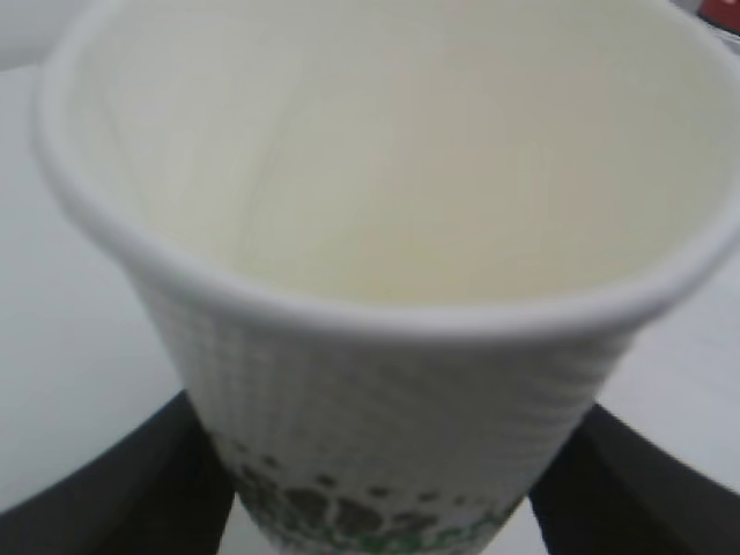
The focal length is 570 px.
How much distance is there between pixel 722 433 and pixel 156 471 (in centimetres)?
23.3

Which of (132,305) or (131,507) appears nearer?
(131,507)

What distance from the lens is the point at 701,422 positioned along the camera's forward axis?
23.3 cm

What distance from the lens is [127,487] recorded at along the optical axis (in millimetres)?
73

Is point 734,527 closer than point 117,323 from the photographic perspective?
Yes

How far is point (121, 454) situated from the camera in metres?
0.08

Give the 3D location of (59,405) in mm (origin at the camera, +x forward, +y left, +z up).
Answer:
(190, 103, -48)

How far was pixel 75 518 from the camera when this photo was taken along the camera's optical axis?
0.222ft

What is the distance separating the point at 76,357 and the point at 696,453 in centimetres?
23.4

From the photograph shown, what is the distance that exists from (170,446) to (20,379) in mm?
143

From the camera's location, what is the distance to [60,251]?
243 mm

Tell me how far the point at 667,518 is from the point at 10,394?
0.20 m

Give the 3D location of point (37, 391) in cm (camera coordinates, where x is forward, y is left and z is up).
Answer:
(19.2, 11.1, -4.4)

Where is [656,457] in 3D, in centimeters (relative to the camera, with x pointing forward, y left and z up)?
(8.0, -4.0, -2.7)

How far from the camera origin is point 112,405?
0.19 metres

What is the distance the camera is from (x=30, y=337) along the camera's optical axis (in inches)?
8.17

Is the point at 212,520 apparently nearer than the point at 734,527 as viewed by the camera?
No

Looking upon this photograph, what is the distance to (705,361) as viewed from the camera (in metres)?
0.26

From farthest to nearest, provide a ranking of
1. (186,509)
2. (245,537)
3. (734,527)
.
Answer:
(245,537) → (186,509) → (734,527)

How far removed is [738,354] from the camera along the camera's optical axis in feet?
0.89

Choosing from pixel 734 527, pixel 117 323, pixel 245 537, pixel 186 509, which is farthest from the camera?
pixel 117 323

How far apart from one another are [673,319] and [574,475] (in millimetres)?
227

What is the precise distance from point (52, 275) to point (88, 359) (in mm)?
48
